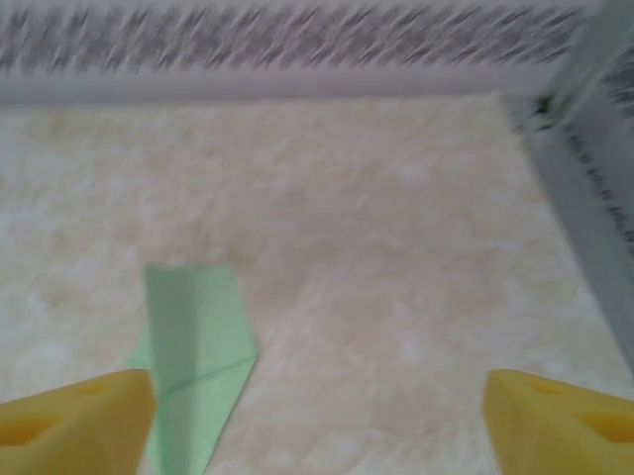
Sideways move to line up with the green paper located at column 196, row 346, please. (Unit: centimetres) Digits only. Count left as positive.
9.9

Would a 10 cm advance of the TCP along its approach vector fall short of the green paper?
Yep.

